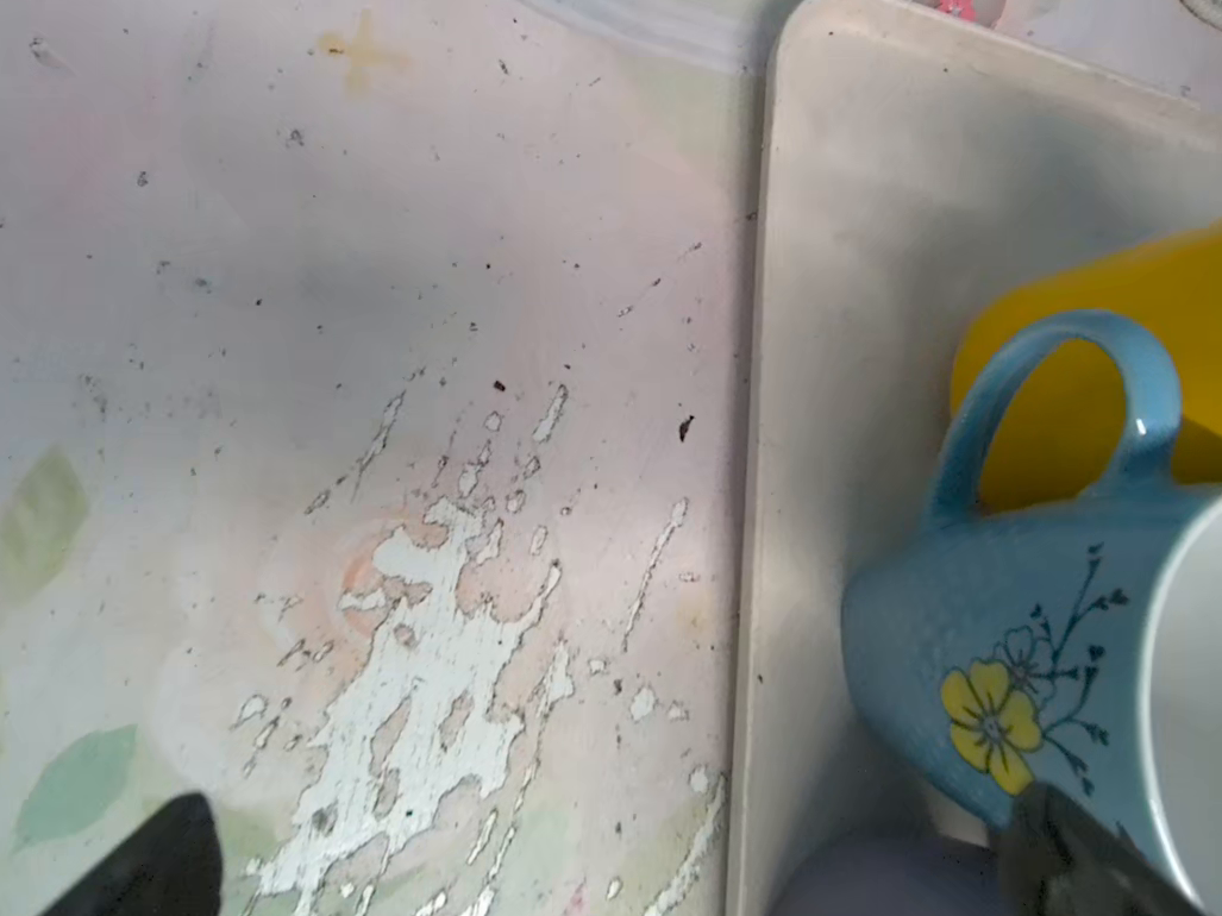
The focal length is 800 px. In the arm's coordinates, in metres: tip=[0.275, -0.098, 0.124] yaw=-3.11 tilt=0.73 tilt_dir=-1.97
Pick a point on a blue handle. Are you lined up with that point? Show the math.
Blue handle: at (1150, 376)
Where the gripper would land, going straight down: (442, 661)
Gap right in the image ≈ 0.133 m
Gap up in the image ≈ 0.059 m
Image right, in the arm's axes = (cos(yaw), sin(yaw)) = (cos(-3.11), sin(-3.11)) = (-1.000, -0.032)
Image up, in the arm's axes = (-sin(yaw), cos(yaw)) = (0.032, -1.000)
Move = gap right · image right + gap up · image up = 0.133 · (-1.000, -0.032) + 0.059 · (0.032, -1.000) = (-0.131, -0.063) m
Goal = tip + move = (0.275, -0.098) + (-0.131, -0.063) = (0.144, -0.161) m
Length of the move = √((-0.131)² + (-0.063)²) = 0.145 m
Lined up (within 0.02 m)? 0.145 ≥ 0.02, so no
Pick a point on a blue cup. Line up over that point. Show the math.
Blue cup: at (1150, 644)
Where the gripper would land, going straight down: (442, 661)
Gap right in the image ≈ 0.102 m
Gap up in the image ≈ 0.012 m
Image right, in the arm's axes = (cos(yaw), sin(yaw)) = (cos(-3.11), sin(-3.11)) = (-1.000, -0.032)
Image up, in the arm's axes = (-sin(yaw), cos(yaw)) = (0.032, -1.000)
Move = gap right · image right + gap up · image up = 0.102 · (-1.000, -0.032) + 0.012 · (0.032, -1.000) = (-0.102, -0.015) m
Goal = tip + move = (0.275, -0.098) + (-0.102, -0.015) = (0.173, -0.113) m
Length of the move = √((-0.102)² + (-0.015)²) = 0.103 m
Lined up before moving (within 0.02 m)? 0.103 ≥ 0.02, so no
